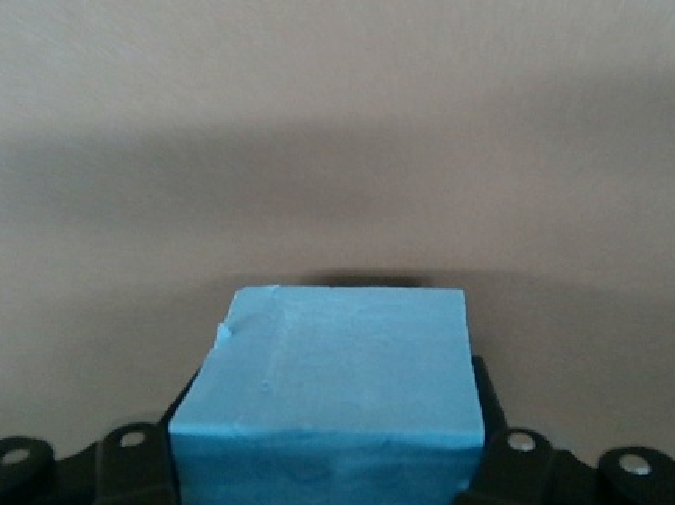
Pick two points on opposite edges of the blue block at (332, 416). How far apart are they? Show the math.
Real span ~ 6.1 cm
Edge pixels: (173, 416), (480, 416)
Span in pixels = 480 - 173 = 307 px
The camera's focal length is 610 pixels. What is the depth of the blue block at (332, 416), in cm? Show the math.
Distance = focal length * real span / span in pixels = 610 * 6.1 / 307 = 12.1 cm
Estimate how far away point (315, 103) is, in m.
0.168
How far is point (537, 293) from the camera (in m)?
0.177
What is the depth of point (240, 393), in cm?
12.4
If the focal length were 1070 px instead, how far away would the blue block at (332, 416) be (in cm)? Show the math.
Distance = focal length * real span / span in pixels = 1070 * 6.1 / 307 = 21.3 cm
